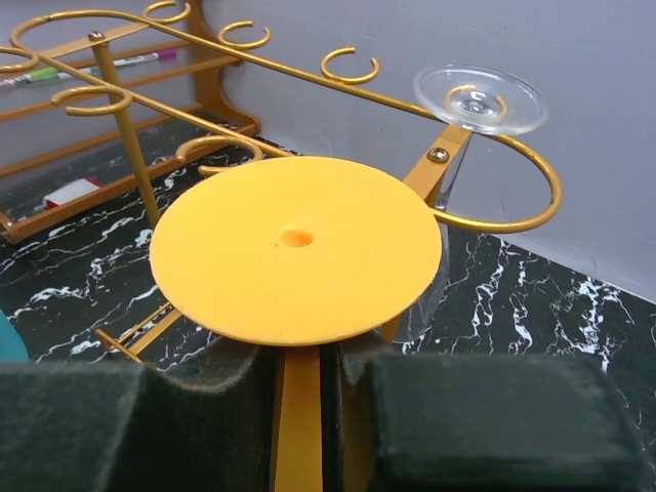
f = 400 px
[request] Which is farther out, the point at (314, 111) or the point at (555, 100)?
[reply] point at (314, 111)
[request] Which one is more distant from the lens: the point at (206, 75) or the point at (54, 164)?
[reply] point at (206, 75)
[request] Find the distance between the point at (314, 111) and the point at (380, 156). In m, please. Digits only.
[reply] 0.157
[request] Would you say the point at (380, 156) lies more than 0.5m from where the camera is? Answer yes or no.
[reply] yes
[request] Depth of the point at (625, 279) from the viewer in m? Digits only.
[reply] 0.609
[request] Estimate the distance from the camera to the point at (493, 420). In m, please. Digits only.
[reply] 0.032
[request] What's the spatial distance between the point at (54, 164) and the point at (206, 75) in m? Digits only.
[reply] 0.342
